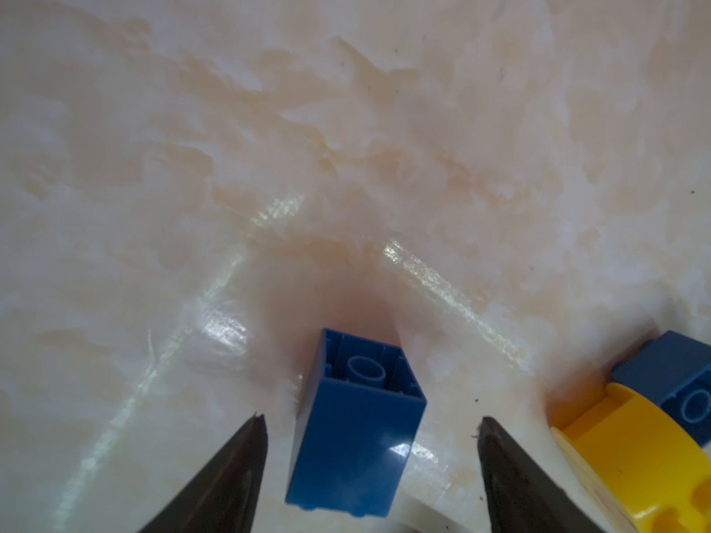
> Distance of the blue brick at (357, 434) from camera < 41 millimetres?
no
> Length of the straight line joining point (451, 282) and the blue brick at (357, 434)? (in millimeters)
roughly 59 millimetres
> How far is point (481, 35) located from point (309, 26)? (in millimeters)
roughly 56 millimetres
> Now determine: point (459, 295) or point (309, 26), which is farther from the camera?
point (459, 295)
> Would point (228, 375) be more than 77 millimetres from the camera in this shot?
yes
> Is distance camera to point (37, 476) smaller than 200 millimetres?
yes
